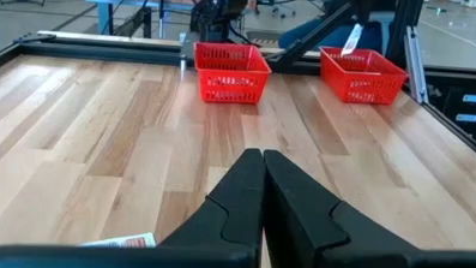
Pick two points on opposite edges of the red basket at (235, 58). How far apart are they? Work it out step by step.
True size: about 10.8 cm
Opposite edges: (197, 72), (267, 75)
Size in the image = sqrt((267 - 197)^2 + (75 - 72)^2) = 70 px
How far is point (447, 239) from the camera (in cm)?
35.5
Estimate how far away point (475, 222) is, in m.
0.382
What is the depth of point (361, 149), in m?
0.507
